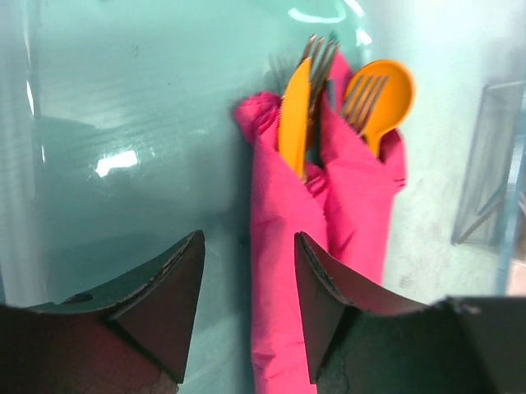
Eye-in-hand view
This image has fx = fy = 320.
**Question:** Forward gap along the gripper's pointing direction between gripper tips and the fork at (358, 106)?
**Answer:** 86 millimetres

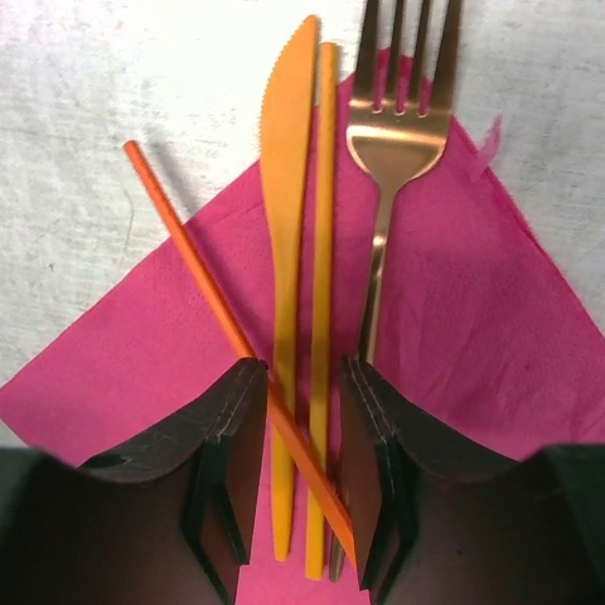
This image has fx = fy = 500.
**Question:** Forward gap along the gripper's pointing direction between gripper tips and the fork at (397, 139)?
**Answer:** 37 millimetres

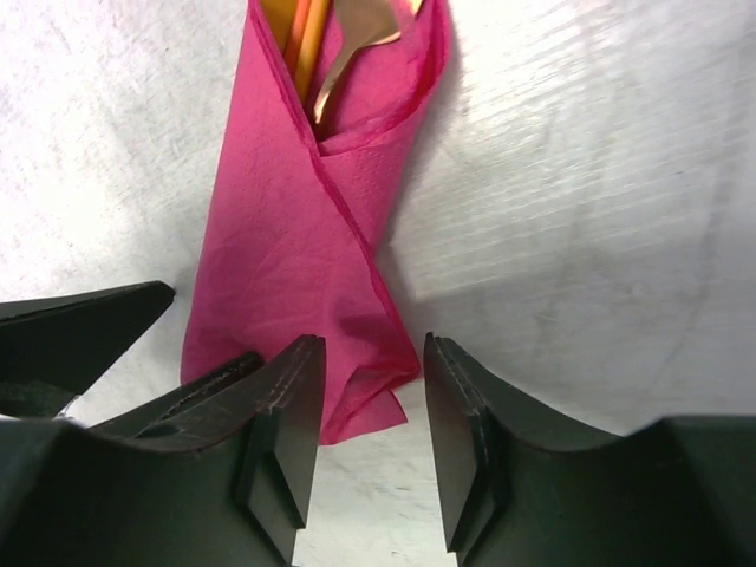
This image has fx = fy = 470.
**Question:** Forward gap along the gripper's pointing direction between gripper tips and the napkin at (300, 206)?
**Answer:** 31 millimetres

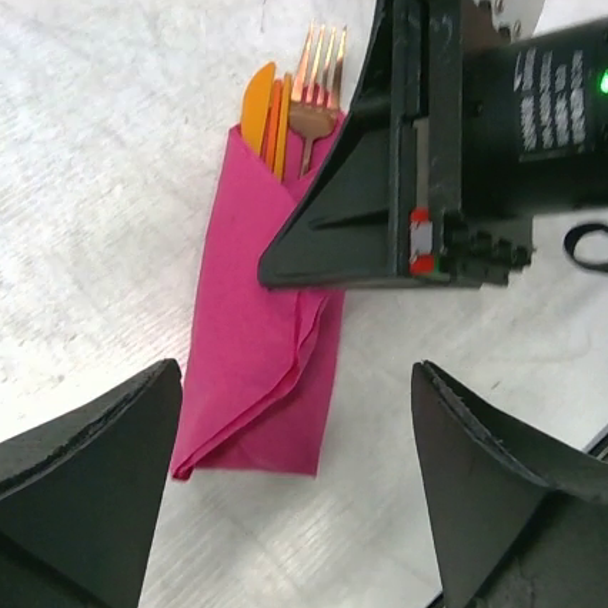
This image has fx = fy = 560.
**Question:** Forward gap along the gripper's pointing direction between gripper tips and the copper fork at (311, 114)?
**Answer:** 191 millimetres

